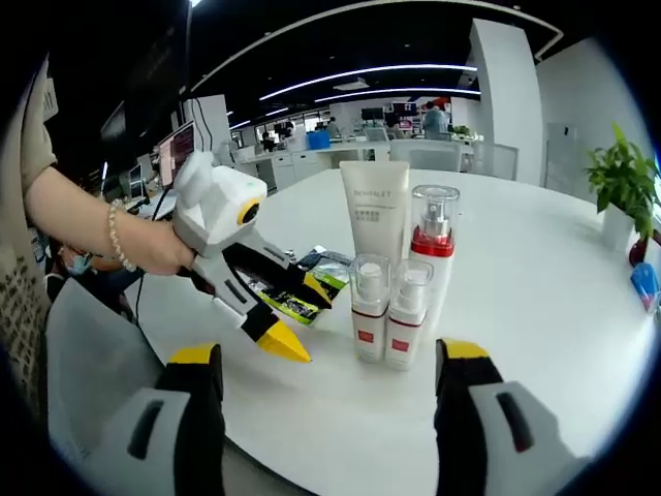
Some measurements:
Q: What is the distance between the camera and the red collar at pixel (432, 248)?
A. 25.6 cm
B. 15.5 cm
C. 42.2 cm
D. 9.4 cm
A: B. 15.5 cm
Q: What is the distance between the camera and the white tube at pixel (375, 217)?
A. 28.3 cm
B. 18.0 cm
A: B. 18.0 cm
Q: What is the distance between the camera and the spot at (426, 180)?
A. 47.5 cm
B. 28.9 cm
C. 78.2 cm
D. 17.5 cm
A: C. 78.2 cm
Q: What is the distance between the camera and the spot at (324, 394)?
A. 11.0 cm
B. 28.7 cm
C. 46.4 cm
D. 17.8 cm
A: D. 17.8 cm
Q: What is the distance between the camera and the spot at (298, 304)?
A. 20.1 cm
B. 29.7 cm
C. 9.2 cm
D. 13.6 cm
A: B. 29.7 cm
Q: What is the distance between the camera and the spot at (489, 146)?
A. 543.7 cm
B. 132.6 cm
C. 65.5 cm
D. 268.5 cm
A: B. 132.6 cm
